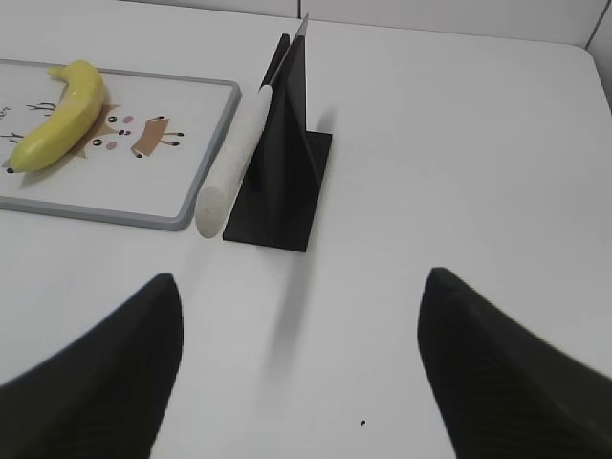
Along the direction of approach, how far does the black stand located at (273,214) lie ahead of the tips? [cm] Use a full sentence. Only counting the approach direction, the black stand located at (273,214) is forward of the fingertip plane by 26.1 cm.
Should you shift left or right to be lined up with the black stand located at (273,214)? Use a full sentence. The side of the gripper that the black stand located at (273,214) is on is the left.
